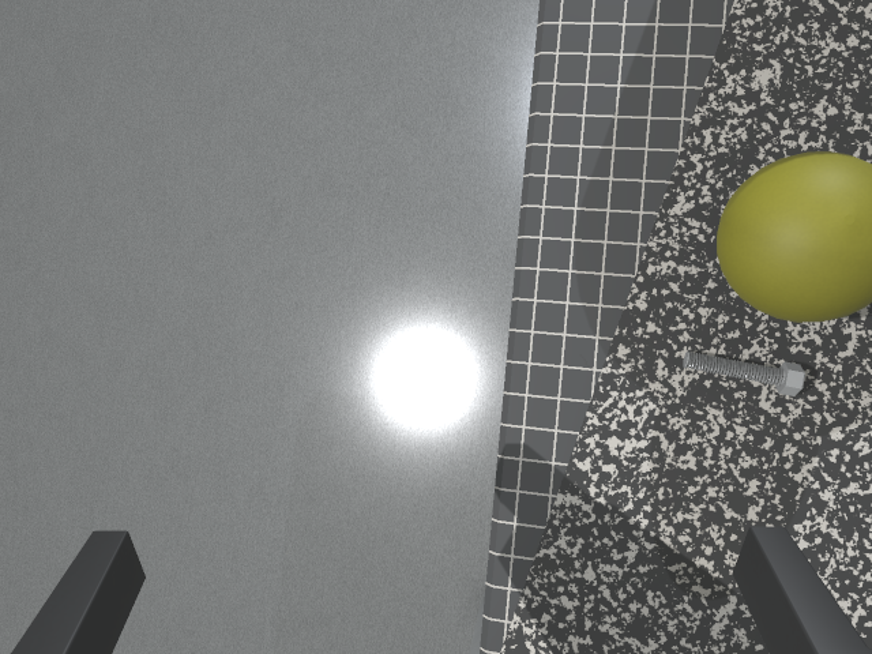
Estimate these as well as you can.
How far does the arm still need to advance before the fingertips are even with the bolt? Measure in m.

0.068 m

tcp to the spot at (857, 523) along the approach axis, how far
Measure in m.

0.046 m

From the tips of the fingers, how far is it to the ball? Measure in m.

0.107 m

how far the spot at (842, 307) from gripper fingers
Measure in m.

0.112 m

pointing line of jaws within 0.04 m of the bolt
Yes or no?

no

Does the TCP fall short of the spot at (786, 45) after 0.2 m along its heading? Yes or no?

no

